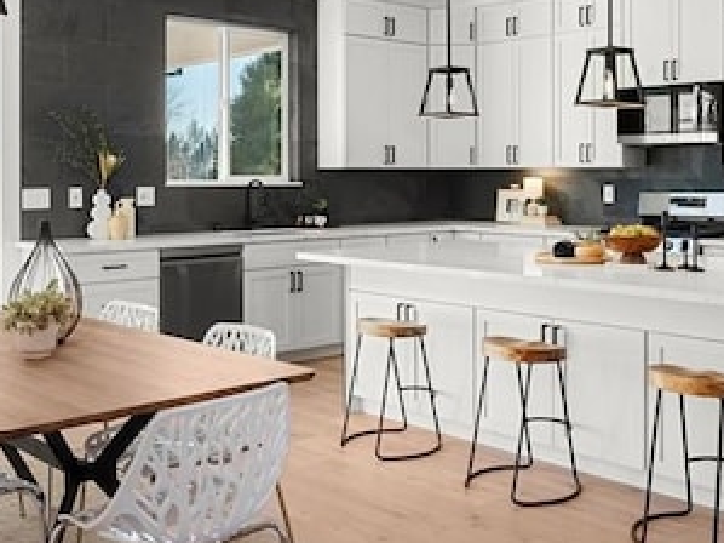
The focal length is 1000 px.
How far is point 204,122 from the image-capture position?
22.4 ft

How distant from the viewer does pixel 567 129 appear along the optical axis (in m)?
6.88

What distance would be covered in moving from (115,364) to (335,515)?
4.01 ft

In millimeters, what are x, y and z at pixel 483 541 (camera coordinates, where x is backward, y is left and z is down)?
(-3570, -419, 925)

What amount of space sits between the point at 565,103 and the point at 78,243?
134 inches

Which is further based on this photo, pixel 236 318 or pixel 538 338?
pixel 236 318

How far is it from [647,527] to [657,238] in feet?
4.27

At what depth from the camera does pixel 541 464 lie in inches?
174

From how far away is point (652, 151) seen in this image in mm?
6796

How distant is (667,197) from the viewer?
6.69 metres

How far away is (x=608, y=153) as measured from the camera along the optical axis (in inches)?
262

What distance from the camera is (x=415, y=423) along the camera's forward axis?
5.00 m

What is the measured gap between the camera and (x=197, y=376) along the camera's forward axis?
9.35 ft

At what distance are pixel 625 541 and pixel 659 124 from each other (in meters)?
3.42

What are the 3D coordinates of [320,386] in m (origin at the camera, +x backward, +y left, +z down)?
(-6.02, 0.24, 0.67)

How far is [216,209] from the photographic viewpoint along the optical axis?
6758mm

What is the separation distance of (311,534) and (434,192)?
485 cm

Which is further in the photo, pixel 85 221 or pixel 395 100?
pixel 395 100

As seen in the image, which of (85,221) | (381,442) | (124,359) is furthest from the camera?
(85,221)

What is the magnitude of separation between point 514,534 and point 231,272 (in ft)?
9.84

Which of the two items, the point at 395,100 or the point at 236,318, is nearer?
the point at 236,318

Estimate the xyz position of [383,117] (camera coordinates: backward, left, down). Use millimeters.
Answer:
(-7295, -160, -1134)

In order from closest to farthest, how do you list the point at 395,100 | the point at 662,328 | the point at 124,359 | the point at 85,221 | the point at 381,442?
the point at 124,359, the point at 662,328, the point at 381,442, the point at 85,221, the point at 395,100
